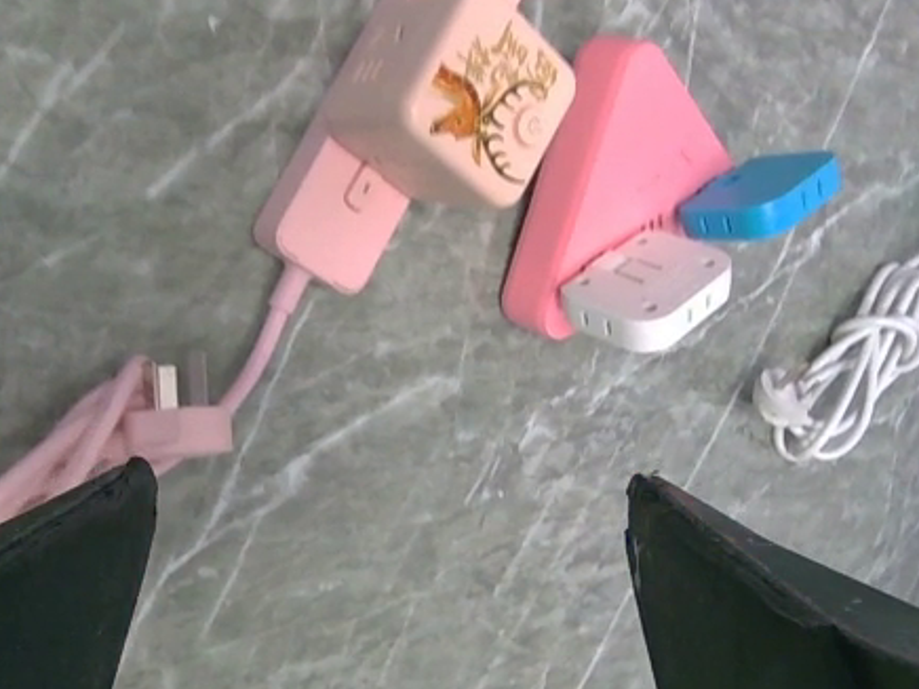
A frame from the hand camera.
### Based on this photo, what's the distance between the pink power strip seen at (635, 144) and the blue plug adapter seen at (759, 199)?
6cm

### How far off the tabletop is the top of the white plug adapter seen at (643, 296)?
9cm

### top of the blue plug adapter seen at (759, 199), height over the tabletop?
9cm

